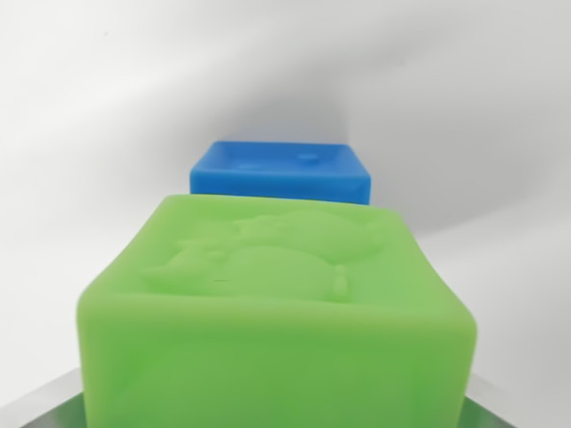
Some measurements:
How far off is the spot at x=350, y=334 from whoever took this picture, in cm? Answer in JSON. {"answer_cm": 7.1}
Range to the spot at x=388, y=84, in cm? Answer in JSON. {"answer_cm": 18.7}
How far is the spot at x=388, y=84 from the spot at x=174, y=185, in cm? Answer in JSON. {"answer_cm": 9.3}
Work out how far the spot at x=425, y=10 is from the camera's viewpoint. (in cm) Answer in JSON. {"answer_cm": 17.8}
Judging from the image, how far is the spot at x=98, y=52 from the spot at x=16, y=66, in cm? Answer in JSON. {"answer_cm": 3.2}
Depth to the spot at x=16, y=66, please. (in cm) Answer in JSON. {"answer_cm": 18.6}
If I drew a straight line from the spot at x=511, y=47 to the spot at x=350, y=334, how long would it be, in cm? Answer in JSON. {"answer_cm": 15.5}
